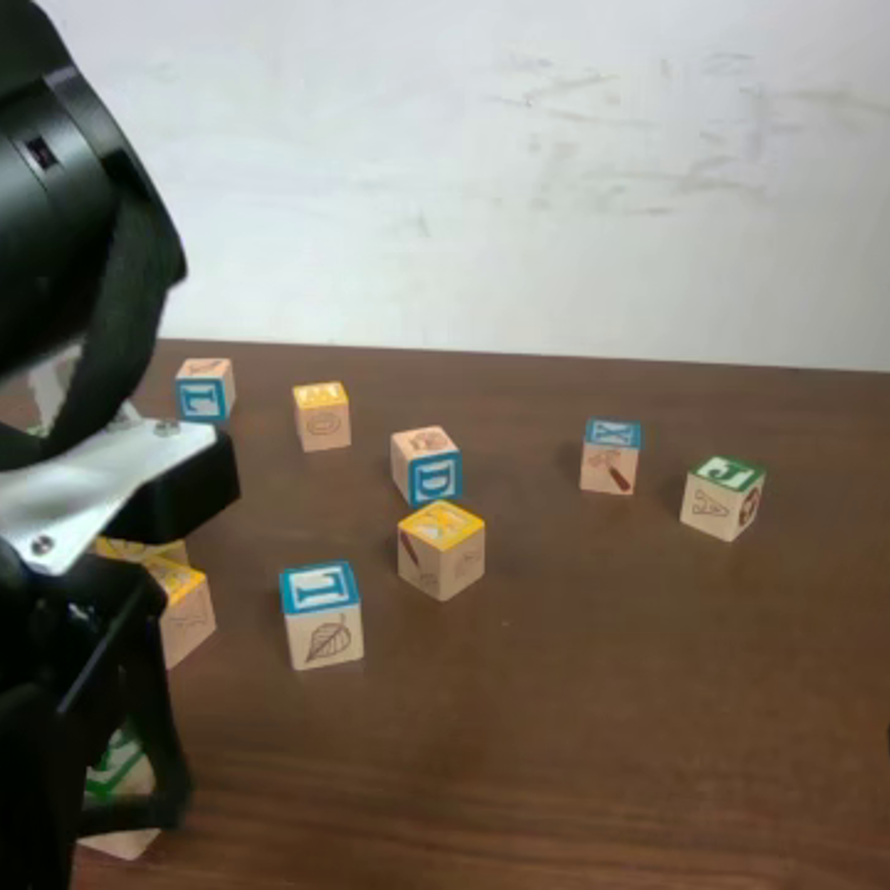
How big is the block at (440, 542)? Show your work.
Physical size ≈ 4.5 cm
Endpoints: (440, 503), (440, 599)
Size in the image = 599 − 503 = 96 px
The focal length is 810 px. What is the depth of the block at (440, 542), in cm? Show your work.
Distance from the camera = focal length × physical size ÷ size in the image = 810 × 4.5 ÷ 96 = 38.0 cm
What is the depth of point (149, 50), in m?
0.542
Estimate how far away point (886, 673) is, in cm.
33.3
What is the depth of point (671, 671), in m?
0.333
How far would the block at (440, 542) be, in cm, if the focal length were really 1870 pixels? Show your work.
Distance from the camera = focal length × physical size ÷ size in the image = 1870 × 4.5 ÷ 96 = 87.7 cm
